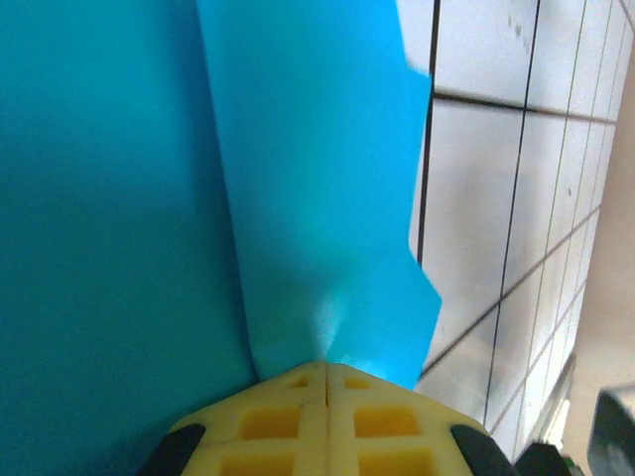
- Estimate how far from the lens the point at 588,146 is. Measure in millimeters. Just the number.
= 349
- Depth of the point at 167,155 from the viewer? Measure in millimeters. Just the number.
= 61
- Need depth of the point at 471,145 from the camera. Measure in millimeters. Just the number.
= 147
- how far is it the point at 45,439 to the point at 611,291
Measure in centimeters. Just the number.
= 67.7
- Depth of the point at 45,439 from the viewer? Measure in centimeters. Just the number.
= 5.4
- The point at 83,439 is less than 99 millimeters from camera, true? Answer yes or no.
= yes
